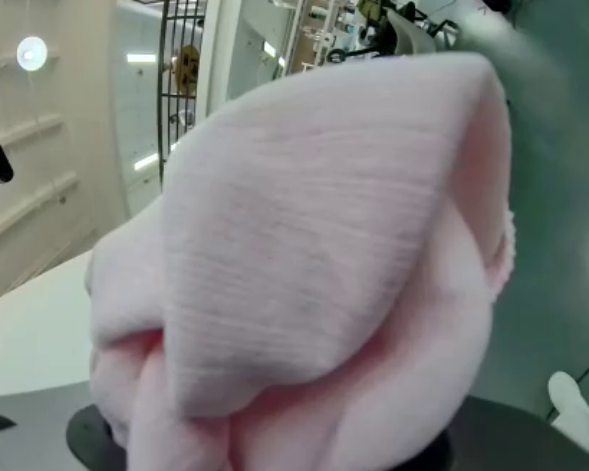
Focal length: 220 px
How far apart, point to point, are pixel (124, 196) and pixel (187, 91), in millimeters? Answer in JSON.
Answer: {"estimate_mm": 3153}
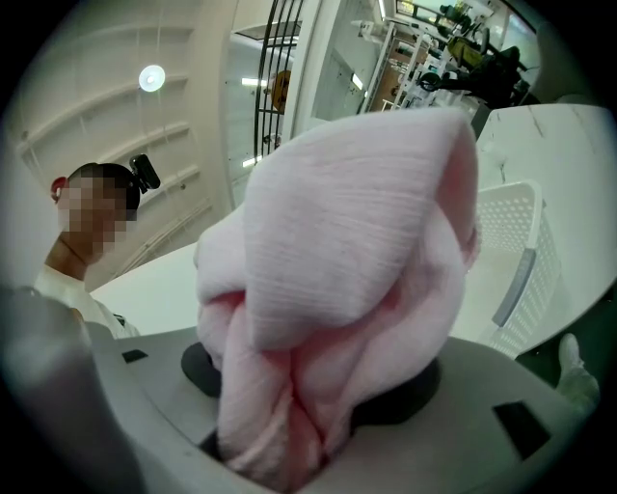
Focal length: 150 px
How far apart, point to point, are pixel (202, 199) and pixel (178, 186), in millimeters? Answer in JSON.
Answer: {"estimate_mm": 1208}
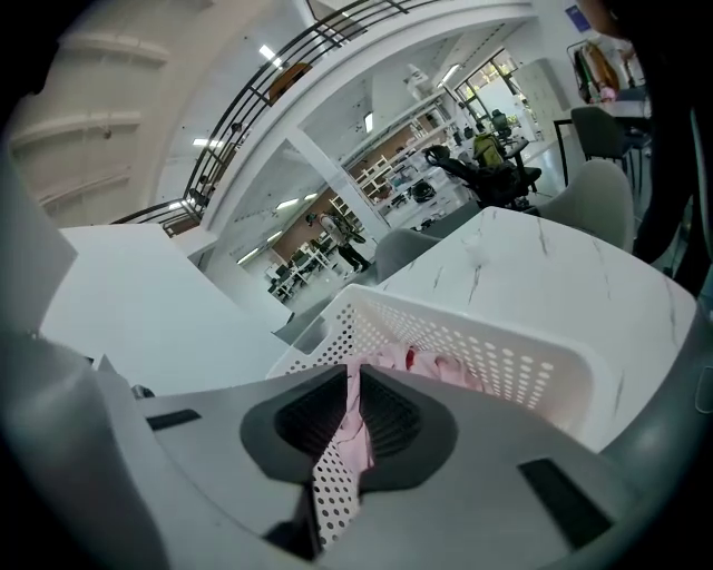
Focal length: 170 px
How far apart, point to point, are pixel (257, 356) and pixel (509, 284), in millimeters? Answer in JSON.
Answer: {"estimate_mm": 1404}
